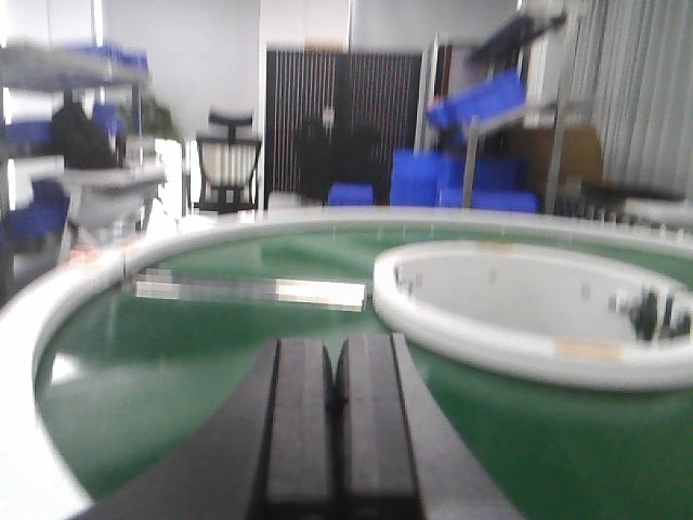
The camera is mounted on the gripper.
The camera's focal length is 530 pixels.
### Is the surface at (245,400) less than 70 millimetres away from where the picture was taken?
No.

### Is the surface at (145,276) less than 2000 millimetres away from where the picture was taken?
Yes.

### Is the surface at (504,427) less than 300 millimetres away from where the picture was taken?
No.

### Is the surface at (208,489) less than 50 millimetres away from where the picture was taken?
No.

### Is the surface at (631,335) less than 2100 millimetres away from where the picture was taken?
Yes.

### Is the surface at (319,426) less than 140 millimetres away from where the picture was taken?
Yes.

### Estimate how far from the lens the surface at (549,293) is. A rough figure will do. Tell me briefly.
About 1202 millimetres.

